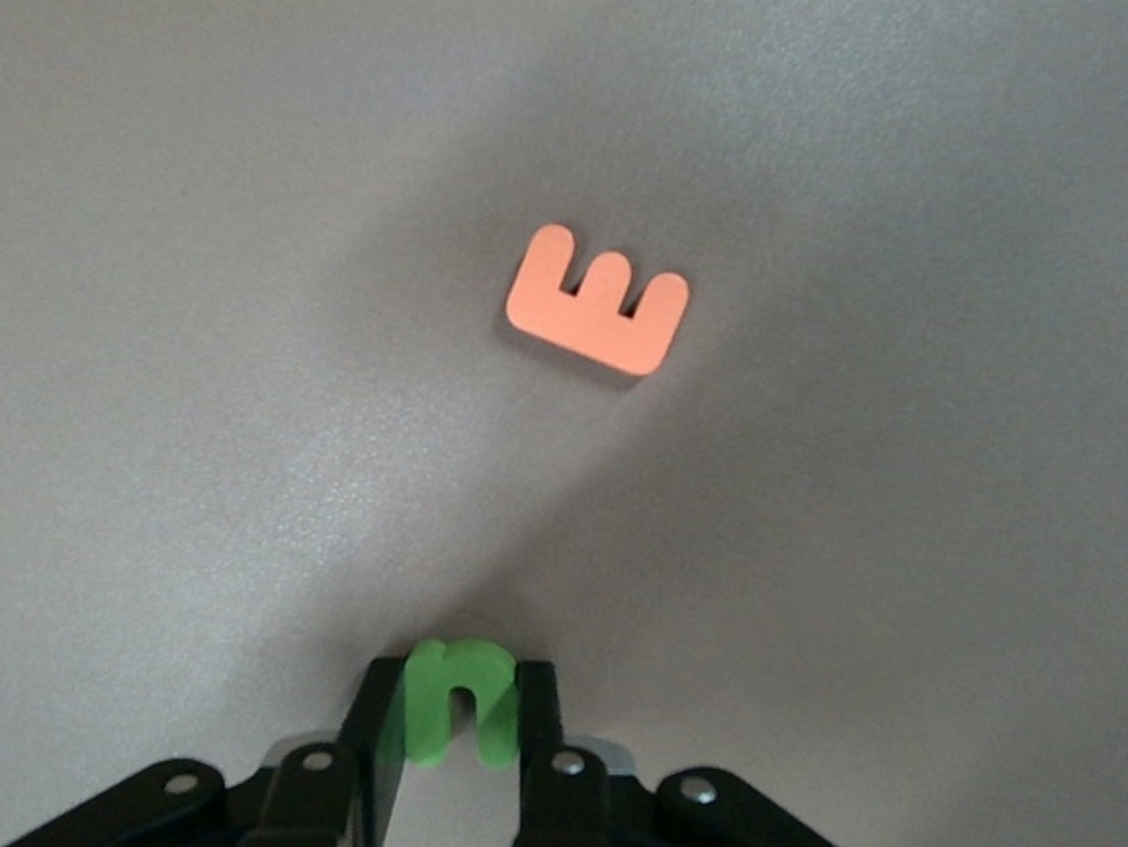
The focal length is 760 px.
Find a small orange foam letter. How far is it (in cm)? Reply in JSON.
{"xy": [597, 300], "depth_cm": 14.4}
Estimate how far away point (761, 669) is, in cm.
15.6
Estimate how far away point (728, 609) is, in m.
0.155
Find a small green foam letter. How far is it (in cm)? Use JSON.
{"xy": [460, 664], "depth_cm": 15.1}
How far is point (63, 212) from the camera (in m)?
0.154
